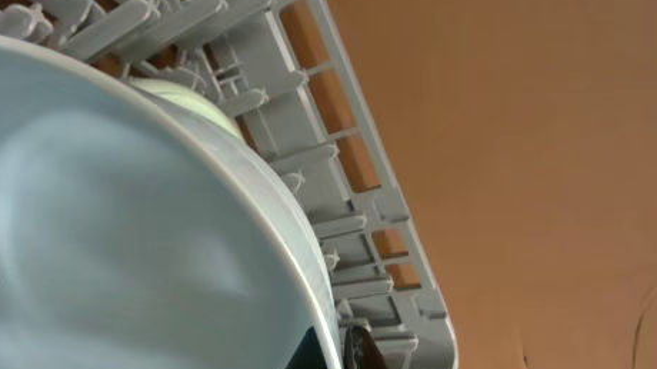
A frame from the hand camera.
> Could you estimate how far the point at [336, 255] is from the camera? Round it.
40 centimeters.
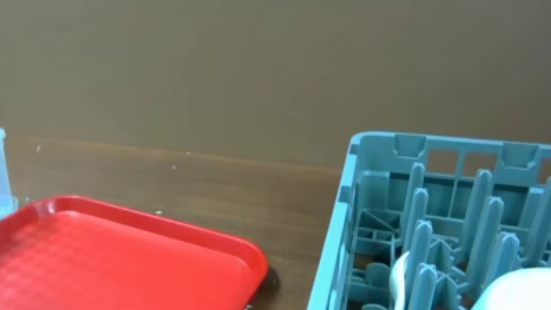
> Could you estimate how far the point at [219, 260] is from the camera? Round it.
43 centimeters.
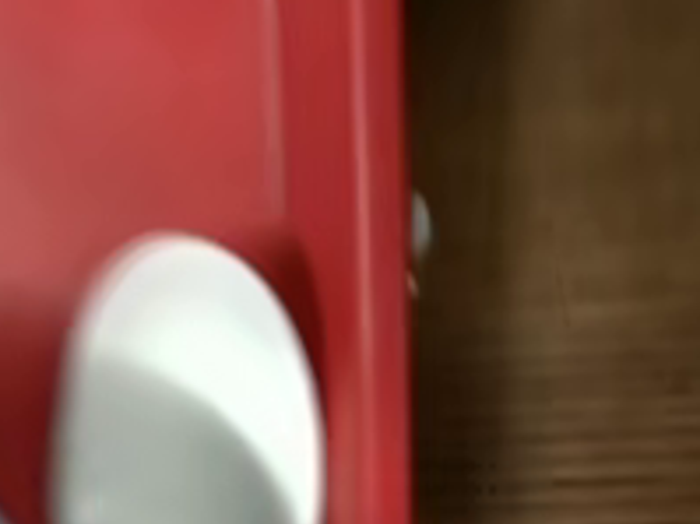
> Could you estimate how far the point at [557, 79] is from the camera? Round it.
13 centimeters.
